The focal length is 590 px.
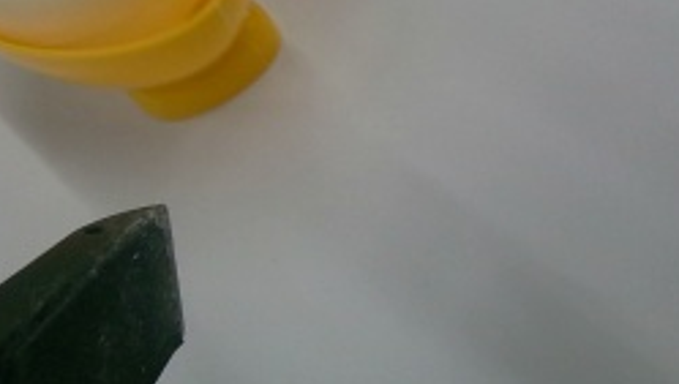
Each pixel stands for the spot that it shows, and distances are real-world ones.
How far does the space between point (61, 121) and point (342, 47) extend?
0.097 metres

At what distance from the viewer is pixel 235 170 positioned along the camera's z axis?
18.4 cm

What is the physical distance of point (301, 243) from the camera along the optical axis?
0.168 meters

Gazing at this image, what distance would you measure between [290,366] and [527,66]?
0.108m

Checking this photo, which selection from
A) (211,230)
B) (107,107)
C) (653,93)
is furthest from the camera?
(107,107)

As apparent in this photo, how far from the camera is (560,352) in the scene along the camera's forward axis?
0.137 meters

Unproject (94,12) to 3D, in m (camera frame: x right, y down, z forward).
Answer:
(-0.058, -0.043, 0.151)

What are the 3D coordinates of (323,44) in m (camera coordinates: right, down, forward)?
(-0.005, -0.048, 0.194)

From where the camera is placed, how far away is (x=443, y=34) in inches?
7.20

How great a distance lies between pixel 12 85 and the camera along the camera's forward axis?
224 mm

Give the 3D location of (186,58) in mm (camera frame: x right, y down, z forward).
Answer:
(-37, -33, 155)

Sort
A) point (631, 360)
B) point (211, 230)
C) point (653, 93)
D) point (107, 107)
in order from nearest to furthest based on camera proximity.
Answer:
point (631, 360), point (653, 93), point (211, 230), point (107, 107)

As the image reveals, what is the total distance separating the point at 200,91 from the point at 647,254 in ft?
0.449

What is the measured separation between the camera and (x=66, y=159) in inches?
8.03

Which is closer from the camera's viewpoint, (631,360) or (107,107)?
(631,360)

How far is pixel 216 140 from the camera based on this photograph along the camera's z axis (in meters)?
0.191

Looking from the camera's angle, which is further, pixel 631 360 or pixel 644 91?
pixel 644 91

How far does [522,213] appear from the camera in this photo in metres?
0.153

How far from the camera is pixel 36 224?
196mm

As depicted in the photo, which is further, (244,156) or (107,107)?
(107,107)

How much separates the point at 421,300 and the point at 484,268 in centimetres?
1.8

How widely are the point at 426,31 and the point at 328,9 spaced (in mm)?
35
